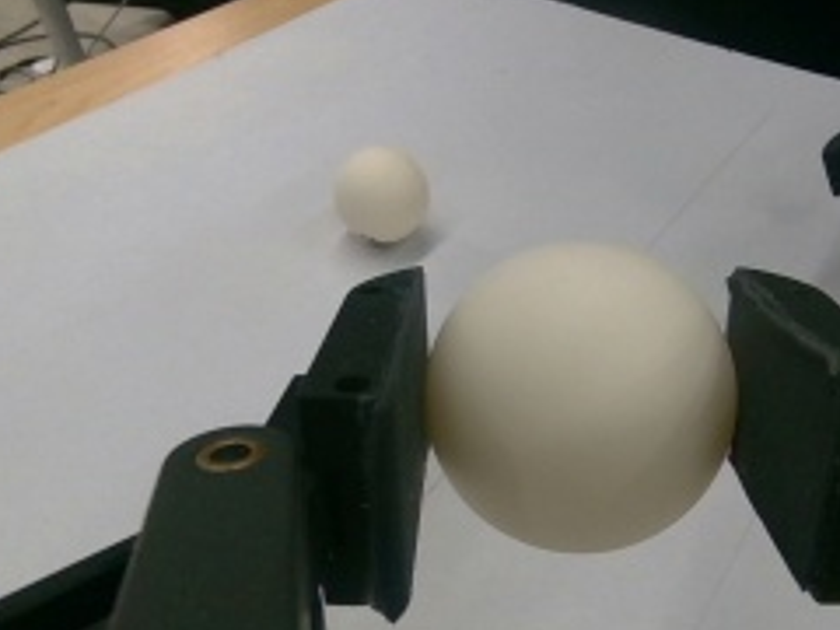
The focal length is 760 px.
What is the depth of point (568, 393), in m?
0.097
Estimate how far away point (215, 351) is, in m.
0.283
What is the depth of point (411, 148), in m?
0.390
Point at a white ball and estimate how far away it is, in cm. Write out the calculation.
Location: (383, 190)
Edges: (334, 194), (428, 194)
Size in the image = 428 − 334 = 94 px
Actual size ≈ 3.9 cm
Distance = focal length × actual size / size in the image = 760 × 3.9 / 94 = 31.5 cm
